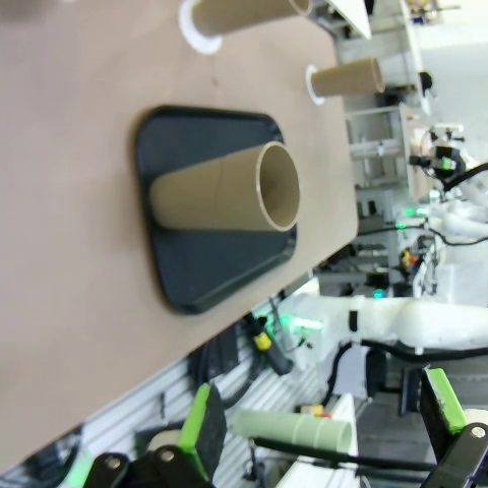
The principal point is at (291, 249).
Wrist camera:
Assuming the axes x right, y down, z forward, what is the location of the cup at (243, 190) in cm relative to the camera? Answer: (-4.3, -5.3, 32.4)
